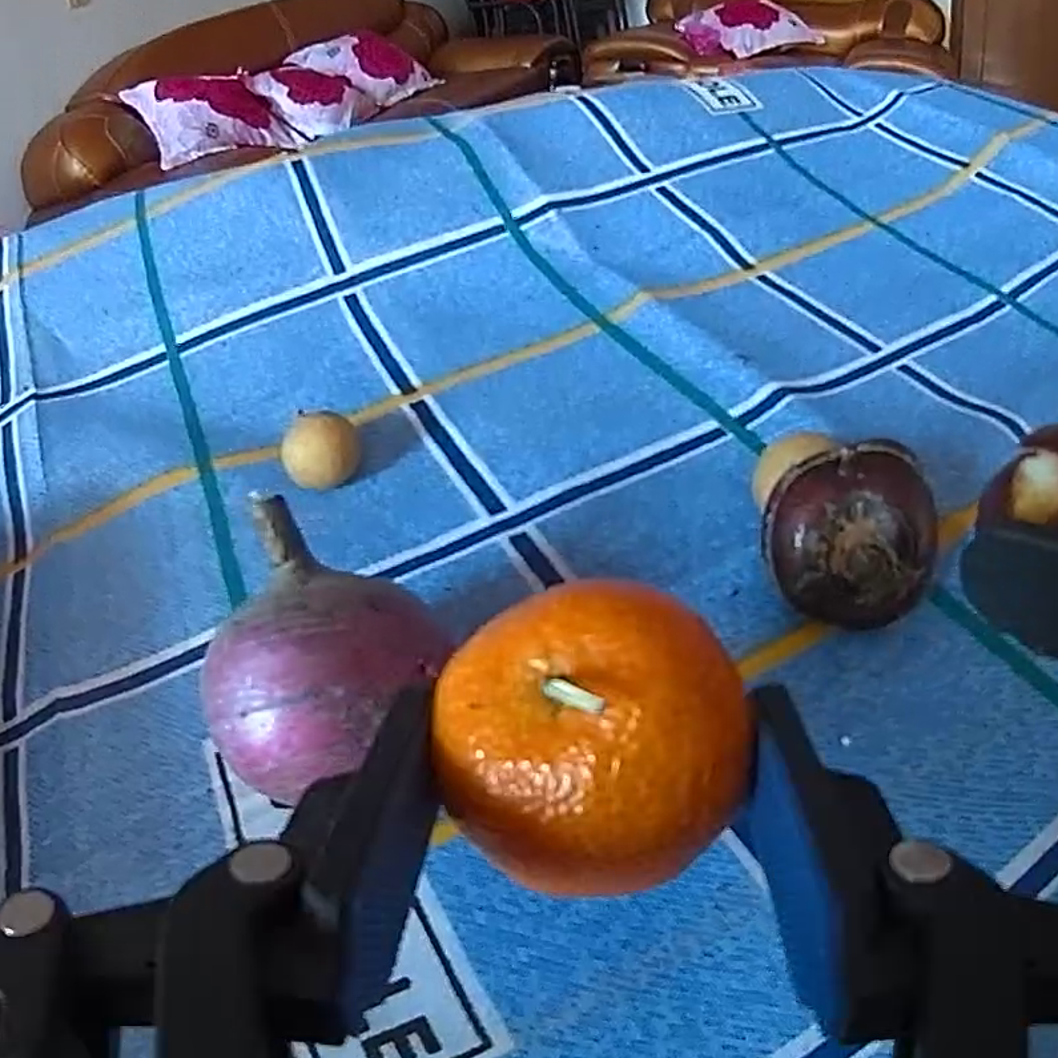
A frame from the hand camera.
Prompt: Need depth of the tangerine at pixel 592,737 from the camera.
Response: 3.7 in.

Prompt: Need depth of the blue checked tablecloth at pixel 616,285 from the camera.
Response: 12.4 in.

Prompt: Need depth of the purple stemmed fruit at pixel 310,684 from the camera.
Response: 5.5 in.

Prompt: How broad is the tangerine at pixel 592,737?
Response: 1.7 in.

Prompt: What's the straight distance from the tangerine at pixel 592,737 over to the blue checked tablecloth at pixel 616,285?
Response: 9.8 in.

